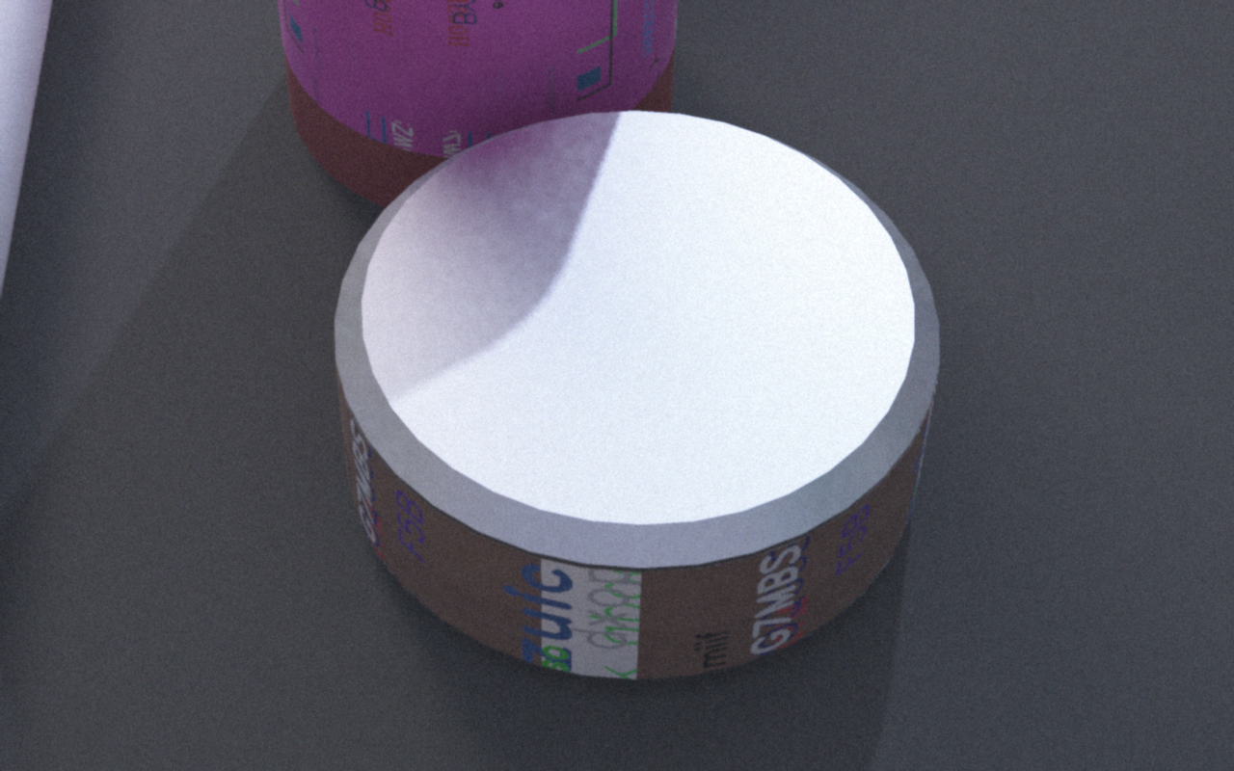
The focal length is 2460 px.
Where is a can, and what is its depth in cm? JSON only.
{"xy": [634, 393], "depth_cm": 33.3}
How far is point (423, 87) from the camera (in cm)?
37.8
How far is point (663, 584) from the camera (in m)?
0.322
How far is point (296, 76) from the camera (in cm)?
40.0
